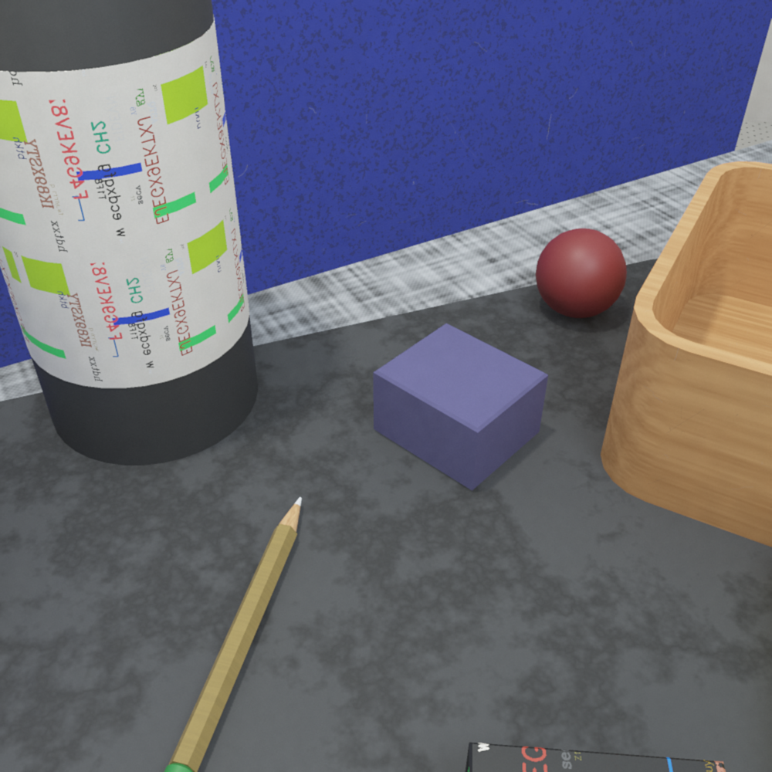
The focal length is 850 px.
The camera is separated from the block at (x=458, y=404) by 31.6 centimeters.
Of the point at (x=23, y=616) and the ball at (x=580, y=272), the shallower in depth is the point at (x=23, y=616).
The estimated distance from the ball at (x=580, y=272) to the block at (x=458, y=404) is 11.1 centimeters.
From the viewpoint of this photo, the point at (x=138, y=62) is 24.5 centimeters away.
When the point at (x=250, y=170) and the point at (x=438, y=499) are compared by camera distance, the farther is the point at (x=250, y=170).
